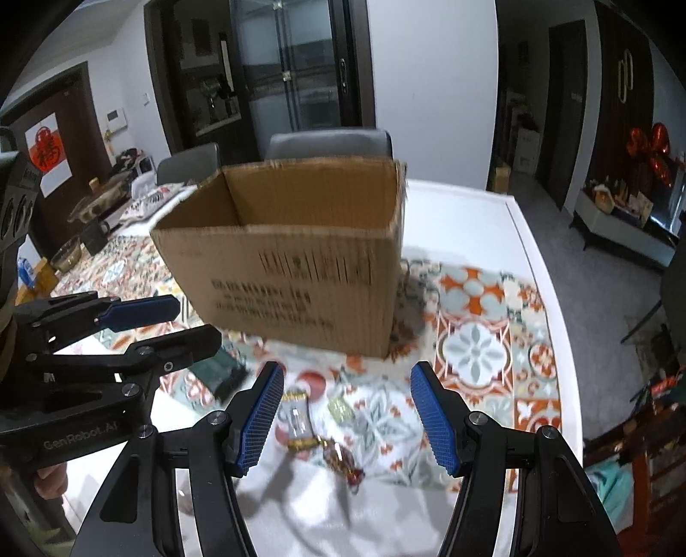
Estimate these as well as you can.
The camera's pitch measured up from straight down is 47°.
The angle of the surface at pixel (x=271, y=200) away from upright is 1°.
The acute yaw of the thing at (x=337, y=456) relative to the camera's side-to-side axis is 48°.
